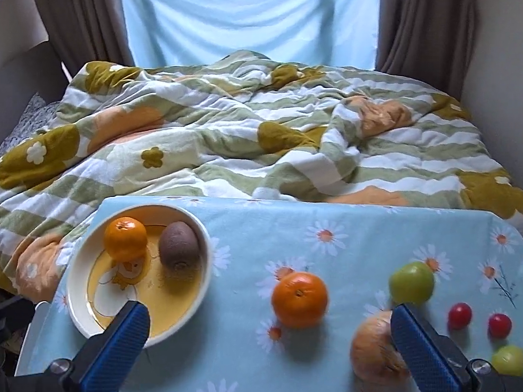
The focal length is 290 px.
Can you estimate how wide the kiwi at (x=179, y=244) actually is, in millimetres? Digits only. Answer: 50
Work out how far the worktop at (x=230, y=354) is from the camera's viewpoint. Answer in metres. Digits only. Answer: 0.278
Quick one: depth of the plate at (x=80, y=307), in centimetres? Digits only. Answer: 28.8
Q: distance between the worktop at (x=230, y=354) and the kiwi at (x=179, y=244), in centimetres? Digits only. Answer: 13.5
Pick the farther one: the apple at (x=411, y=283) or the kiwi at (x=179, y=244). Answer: kiwi
